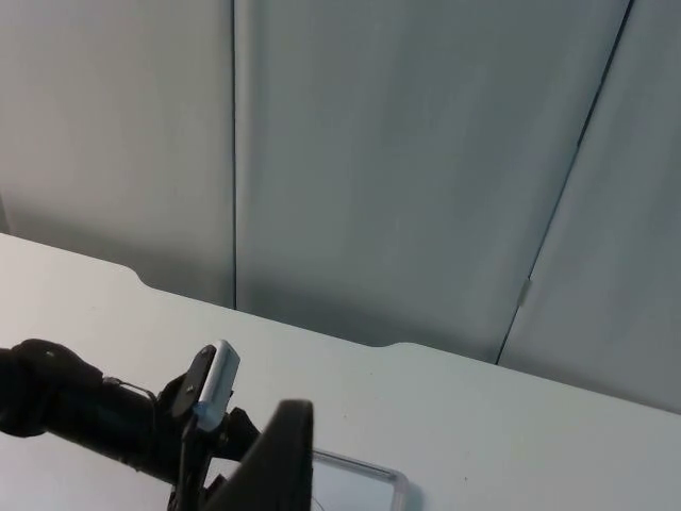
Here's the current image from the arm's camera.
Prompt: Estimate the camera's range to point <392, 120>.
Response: roughly 742 mm

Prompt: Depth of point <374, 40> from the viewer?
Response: roughly 695 mm

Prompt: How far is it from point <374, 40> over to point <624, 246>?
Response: roughly 367 mm

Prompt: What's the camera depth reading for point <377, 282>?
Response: roughly 896 mm

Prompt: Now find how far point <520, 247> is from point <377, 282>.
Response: roughly 202 mm

